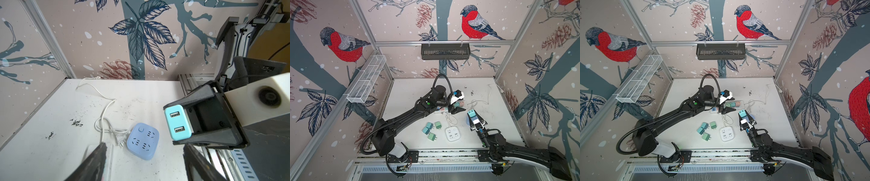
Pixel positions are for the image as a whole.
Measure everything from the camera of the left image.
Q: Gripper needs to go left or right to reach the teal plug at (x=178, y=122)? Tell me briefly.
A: Easy: right.
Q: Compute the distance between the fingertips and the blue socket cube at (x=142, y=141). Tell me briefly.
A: Distance is 10.7 in.
